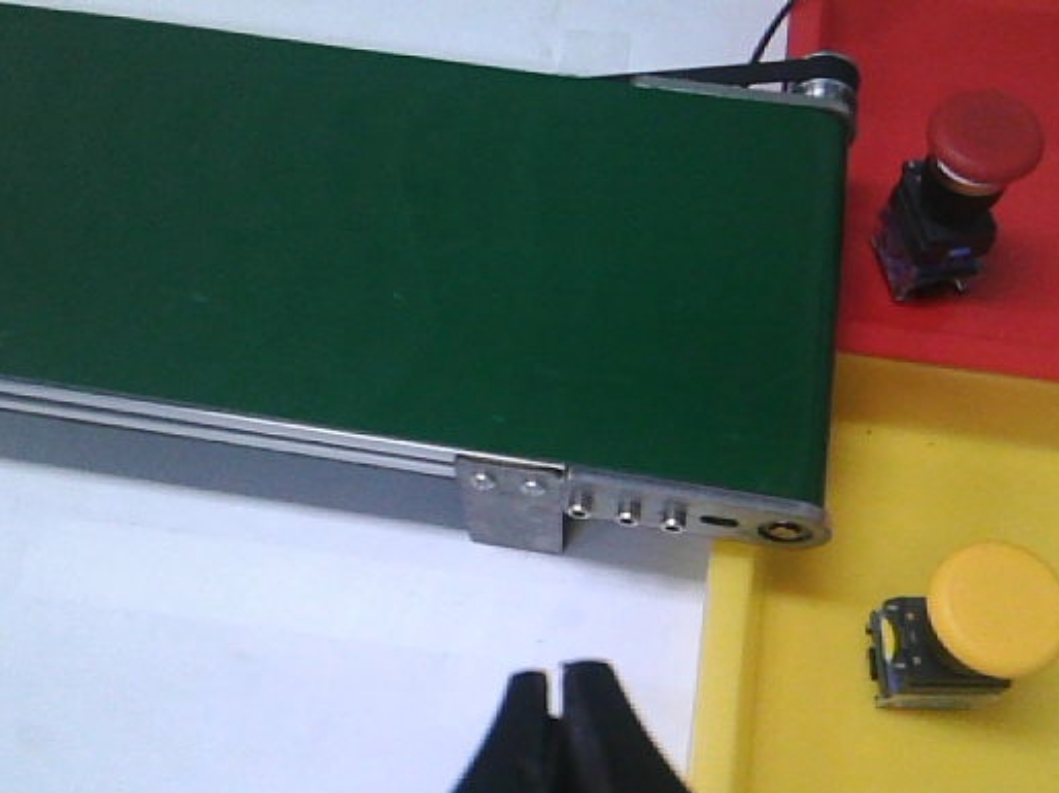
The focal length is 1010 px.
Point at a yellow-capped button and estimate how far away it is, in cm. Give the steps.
Position in the image: (1000, 608)
Opposite edges: (968, 548), (1030, 671)
Size in the image = sqrt((1030 - 968)**2 + (671 - 548)**2) = 138 px
Real size ~ 3.6 cm
Distance from the camera = focal length * real size / size in the image = 1010 * 3.6 / 138 = 26.3 cm
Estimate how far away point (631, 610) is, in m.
0.36
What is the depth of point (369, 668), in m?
0.35
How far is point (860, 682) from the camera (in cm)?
34.7
